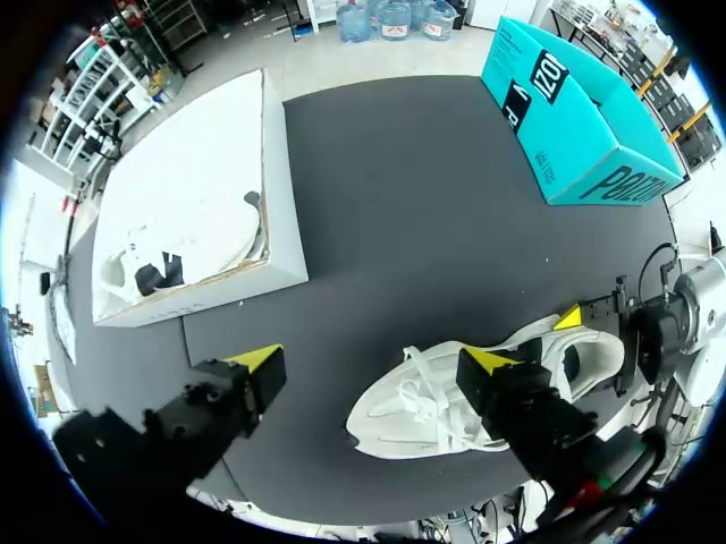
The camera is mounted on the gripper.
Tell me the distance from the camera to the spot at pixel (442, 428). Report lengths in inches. 6.1 inches
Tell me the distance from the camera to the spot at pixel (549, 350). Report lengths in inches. 6.2 inches
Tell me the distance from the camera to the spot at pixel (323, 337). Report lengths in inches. 9.9 inches
